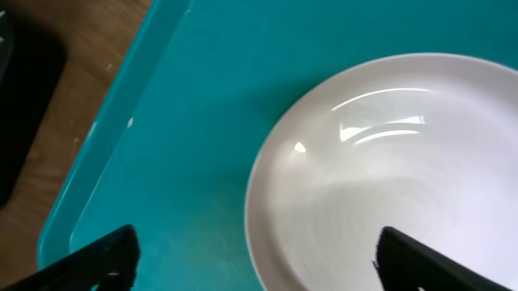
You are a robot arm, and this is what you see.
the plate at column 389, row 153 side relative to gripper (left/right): right
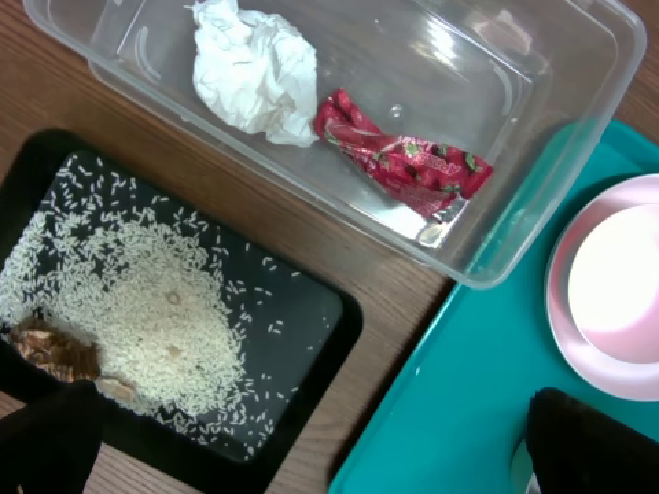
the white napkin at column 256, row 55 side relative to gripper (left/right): left
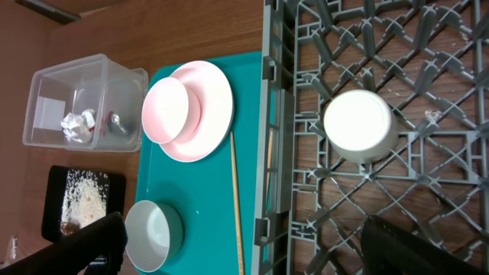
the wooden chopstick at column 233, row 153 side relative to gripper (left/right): left
